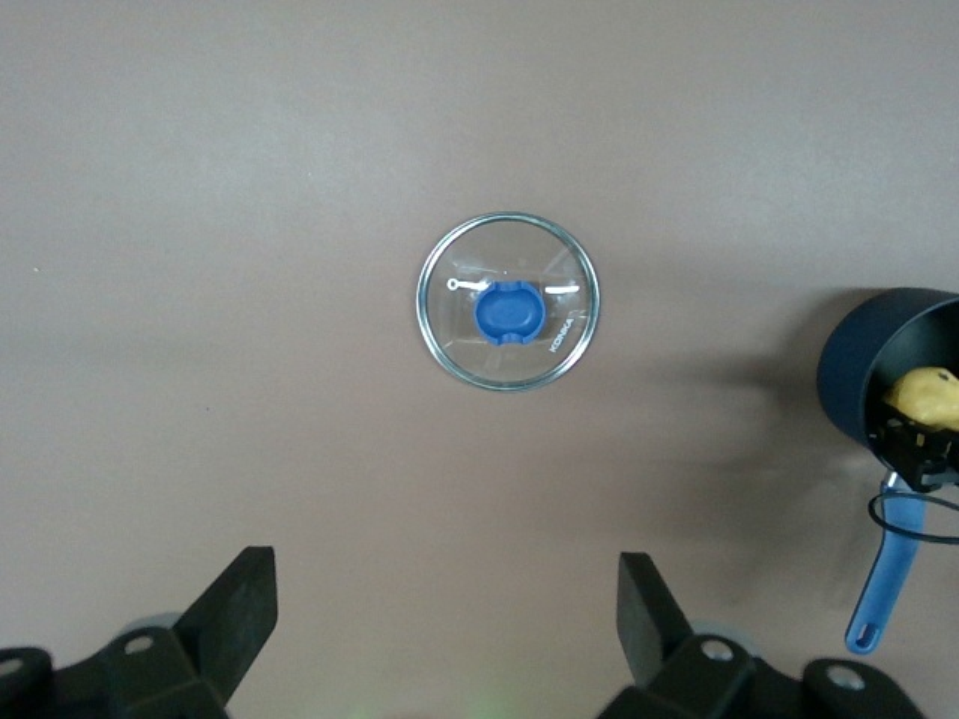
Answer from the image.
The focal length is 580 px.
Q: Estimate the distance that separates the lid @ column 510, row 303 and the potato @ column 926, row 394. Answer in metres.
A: 0.352 m
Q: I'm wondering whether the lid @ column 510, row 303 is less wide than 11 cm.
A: no
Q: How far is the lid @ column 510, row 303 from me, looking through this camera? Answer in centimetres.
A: 50.1 cm
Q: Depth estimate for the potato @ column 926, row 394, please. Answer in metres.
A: 0.474 m
